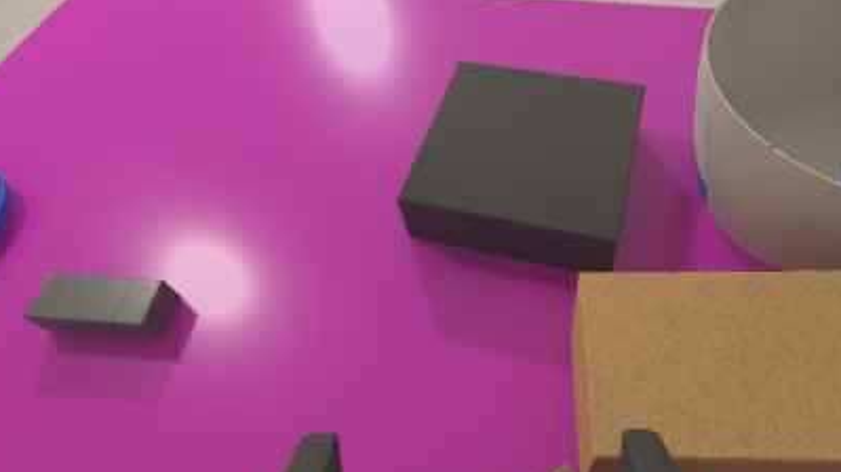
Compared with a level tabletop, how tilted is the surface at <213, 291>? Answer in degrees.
~0°
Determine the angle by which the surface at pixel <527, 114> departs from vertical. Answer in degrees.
~90°
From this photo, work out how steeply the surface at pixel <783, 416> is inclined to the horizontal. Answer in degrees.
~0°
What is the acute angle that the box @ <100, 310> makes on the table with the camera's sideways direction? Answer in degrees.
~10°
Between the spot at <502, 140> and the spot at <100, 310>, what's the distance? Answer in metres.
~0.202 metres
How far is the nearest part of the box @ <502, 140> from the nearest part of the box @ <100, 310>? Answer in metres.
~0.115 metres
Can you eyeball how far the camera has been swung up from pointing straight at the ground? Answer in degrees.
~34°
